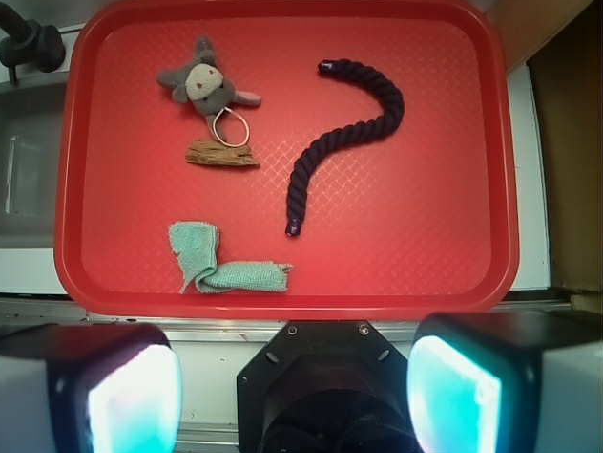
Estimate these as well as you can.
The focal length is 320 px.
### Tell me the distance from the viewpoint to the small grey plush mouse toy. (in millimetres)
Roughly 262 mm.

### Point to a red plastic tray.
<425, 245>

